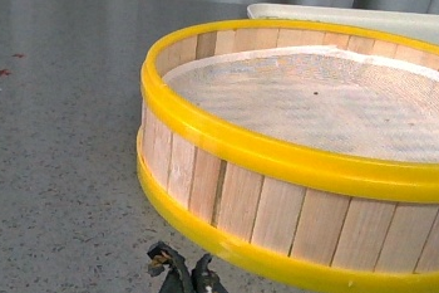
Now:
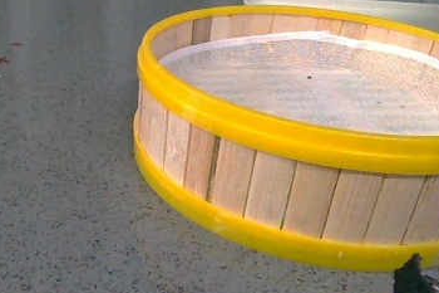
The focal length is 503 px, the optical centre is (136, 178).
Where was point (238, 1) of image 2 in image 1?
[243, 12]
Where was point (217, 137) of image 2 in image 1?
[223, 161]
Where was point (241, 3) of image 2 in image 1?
[246, 14]
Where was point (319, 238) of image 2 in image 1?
[328, 266]
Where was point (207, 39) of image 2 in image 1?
[212, 53]
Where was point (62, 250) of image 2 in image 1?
[62, 277]
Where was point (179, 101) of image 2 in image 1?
[184, 122]
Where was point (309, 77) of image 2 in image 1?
[316, 93]
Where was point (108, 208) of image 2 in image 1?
[110, 230]
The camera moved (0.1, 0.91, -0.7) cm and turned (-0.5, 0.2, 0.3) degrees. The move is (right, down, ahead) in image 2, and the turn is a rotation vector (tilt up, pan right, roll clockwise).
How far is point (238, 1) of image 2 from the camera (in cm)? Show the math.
In image 1: (243, 12)
Lens distortion: small
Without the rotation = (243, 12) rotated by (0.5, -0.2, -0.3) degrees = (241, 7)
Shift in y = 7 − 1 = 6 px, too small to triangulate
Depth by eye ≈ 70.1 cm
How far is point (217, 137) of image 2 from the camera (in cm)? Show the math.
In image 1: (223, 161)
Lens distortion: small
Without the rotation = (223, 161) rotated by (0.5, -0.2, -0.3) degrees = (221, 156)
Shift in y = 156 − 137 = 19 px
Pixels from centre = 156 − 178 = -22 px
Depth = (focal length × move down − pixels from centre × move ahead) / shift = (503 × 0.91 − (-22) × (-0.7)) / 19 = (457.73 − 15.4) / 19 = 442.33 / 19 = 23.3 cm
